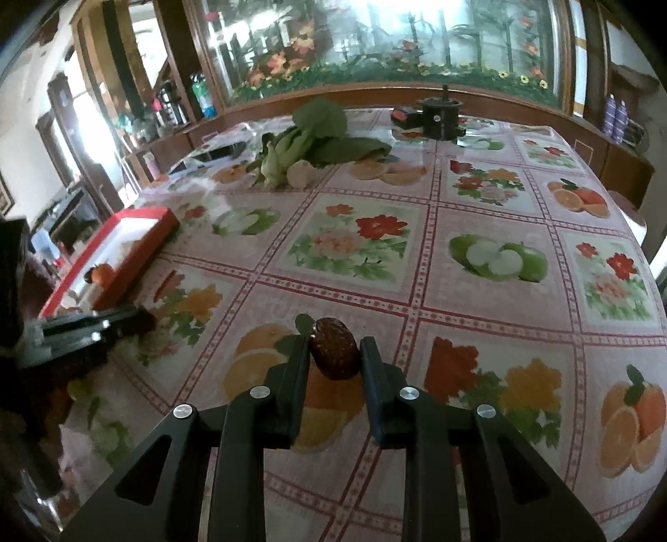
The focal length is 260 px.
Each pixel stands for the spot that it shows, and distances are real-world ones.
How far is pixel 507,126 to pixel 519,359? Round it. 18 in.
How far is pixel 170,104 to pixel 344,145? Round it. 70 in.
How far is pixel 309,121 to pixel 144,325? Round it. 13 in.
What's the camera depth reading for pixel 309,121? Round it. 12 in.
